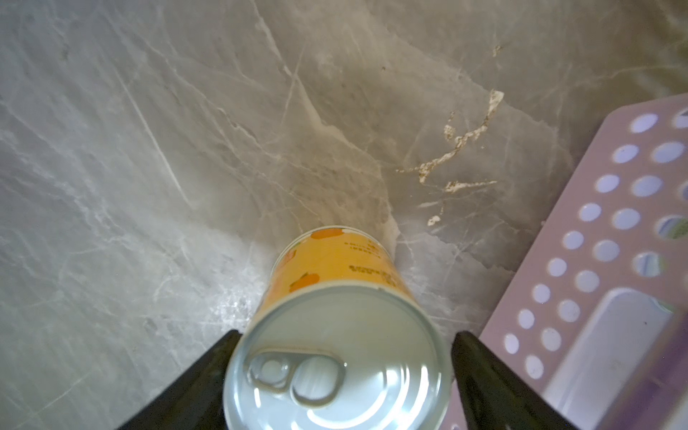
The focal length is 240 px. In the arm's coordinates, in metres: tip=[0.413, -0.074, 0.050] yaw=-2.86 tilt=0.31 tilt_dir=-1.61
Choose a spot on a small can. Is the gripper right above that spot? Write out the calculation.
Small can: pixel (340, 360)
Where the gripper would land: (345, 344)
Gap right in the image ≈ -0.003 m
Gap up in the image ≈ 0.006 m (measured in the arm's xy plane; from this camera angle, the point appears below the landing spot)
Image right, in the arm's axes = (cos(yaw), sin(yaw)) = (cos(-2.86), sin(-2.86)) = (-0.961, -0.278)
Image up, in the arm's axes = (-sin(yaw), cos(yaw)) = (0.278, -0.961)
Move = gap right · image right + gap up · image up = -0.003 · (-0.961, -0.278) + 0.006 · (0.278, -0.961) = (0.005, -0.005) m
New position = tip + move = (0.413, -0.074) + (0.005, -0.005) = (0.418, -0.079) m
Length of the move = √(0.005² + (-0.005)²) = 0.007 m
Lined up (within 0.02 m)? 0.007 < 0.02, so yes
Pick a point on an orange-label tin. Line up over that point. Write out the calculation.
Orange-label tin: pixel (323, 266)
Where the gripper would land: (345, 344)
Gap right in the image ≈ -0.008 m
Gap up in the image ≈ 0.033 m
Image right, in the arm's axes = (cos(yaw), sin(yaw)) = (cos(-2.86), sin(-2.86)) = (-0.961, -0.278)
Image up, in the arm's axes = (-sin(yaw), cos(yaw)) = (0.278, -0.961)
Move = gap right · image right + gap up · image up = -0.008 · (-0.961, -0.278) + 0.033 · (0.278, -0.961) = (0.017, -0.029) m
New position = tip + move = (0.413, -0.074) + (0.017, -0.029) = (0.430, -0.103) m
Length of the move = √(0.017² + (-0.029)²) = 0.034 m
Lined up before the move (within 0.02 m)? 0.034 ≥ 0.02, so no
